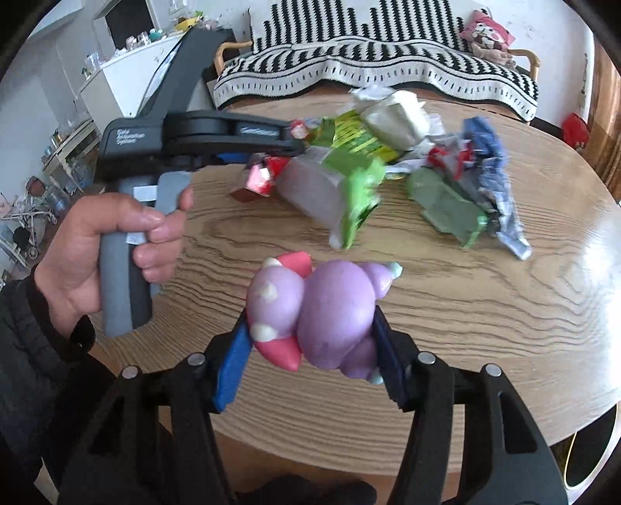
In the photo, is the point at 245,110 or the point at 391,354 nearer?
the point at 391,354

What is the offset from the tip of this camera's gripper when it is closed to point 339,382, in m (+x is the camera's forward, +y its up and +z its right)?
(0.004, -0.043, 0.016)

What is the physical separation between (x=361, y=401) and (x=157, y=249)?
0.522 ft

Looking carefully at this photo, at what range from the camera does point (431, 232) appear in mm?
184

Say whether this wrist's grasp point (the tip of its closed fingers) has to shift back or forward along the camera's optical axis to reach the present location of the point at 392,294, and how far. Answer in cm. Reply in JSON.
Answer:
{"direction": "forward", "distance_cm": 3.2}

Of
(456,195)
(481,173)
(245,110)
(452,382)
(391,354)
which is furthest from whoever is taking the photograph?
(245,110)

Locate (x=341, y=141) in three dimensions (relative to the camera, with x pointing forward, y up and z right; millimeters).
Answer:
(205, 105, 28)

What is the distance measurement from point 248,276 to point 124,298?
101 mm

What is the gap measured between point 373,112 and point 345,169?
0.084 metres

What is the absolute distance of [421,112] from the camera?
0.200 m

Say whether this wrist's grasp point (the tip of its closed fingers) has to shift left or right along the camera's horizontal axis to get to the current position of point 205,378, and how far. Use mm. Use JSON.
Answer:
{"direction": "left", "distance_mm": 38}

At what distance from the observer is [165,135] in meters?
0.096

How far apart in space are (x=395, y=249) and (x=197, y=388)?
0.544ft

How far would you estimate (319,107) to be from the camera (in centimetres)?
37.6

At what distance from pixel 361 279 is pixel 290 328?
0.125 feet

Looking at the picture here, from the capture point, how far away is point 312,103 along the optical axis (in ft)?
1.303

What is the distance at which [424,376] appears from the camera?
67 mm

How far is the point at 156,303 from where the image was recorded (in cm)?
19.0

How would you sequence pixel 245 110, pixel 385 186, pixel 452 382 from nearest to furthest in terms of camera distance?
pixel 452 382
pixel 385 186
pixel 245 110

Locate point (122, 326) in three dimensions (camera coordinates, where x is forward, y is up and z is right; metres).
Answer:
(0.113, -0.046, -0.123)

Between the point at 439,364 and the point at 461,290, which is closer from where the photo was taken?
the point at 439,364

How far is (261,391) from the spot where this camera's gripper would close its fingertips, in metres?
0.064

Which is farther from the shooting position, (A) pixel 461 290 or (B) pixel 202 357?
(A) pixel 461 290

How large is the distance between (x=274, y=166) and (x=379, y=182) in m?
0.094

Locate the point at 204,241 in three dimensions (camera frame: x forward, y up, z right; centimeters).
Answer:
(22.5, 1.4, -10.9)

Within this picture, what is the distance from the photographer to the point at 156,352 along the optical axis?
16.0 cm

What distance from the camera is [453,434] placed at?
0.095 meters
